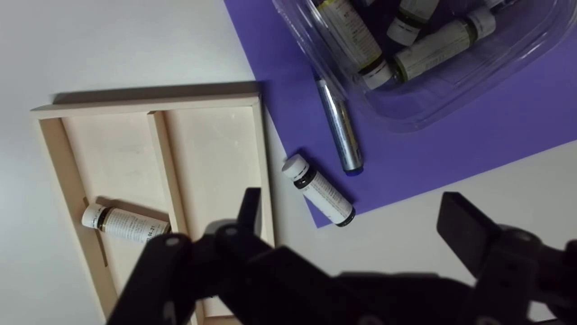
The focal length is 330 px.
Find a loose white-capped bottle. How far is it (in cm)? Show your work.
Location: (324, 196)
Edge pixels: (287, 159), (349, 222)
Size in pixels = √((349 - 287)² + (222 - 159)²) = 88 px
Physical size ≈ 8.1 cm
Distance = focal length × physical size / size in pixels = 330 × 8.1 / 88 = 30.4 cm
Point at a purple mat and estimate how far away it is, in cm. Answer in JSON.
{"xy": [451, 157], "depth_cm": 30.7}
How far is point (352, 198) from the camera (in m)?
0.320
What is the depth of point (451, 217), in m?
0.149
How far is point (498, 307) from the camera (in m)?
0.074
